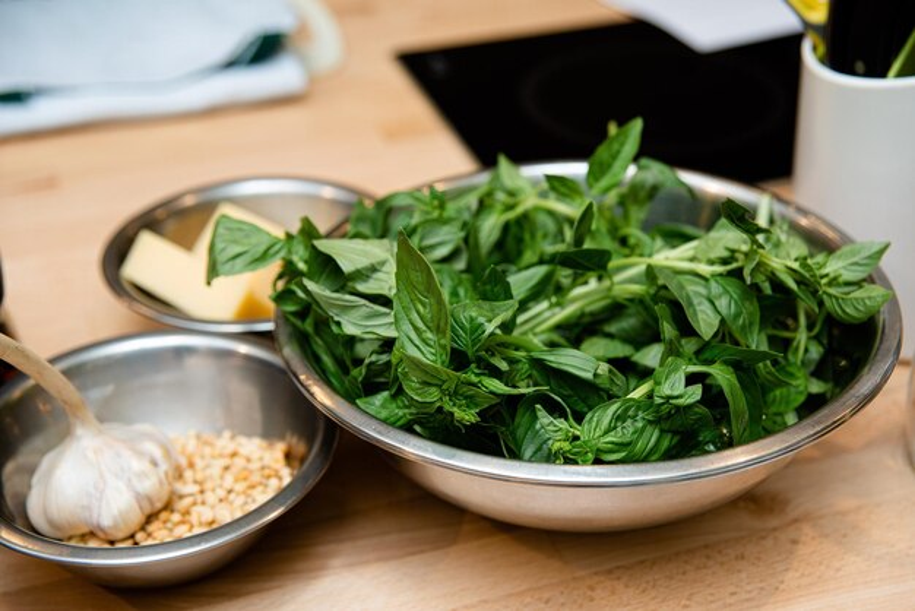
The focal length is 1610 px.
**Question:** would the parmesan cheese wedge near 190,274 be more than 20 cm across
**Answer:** no

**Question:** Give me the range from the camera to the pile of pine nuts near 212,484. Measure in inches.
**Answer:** Looks like 27.5 in.

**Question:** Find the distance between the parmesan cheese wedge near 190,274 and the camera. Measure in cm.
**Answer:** That's 80.8 cm.

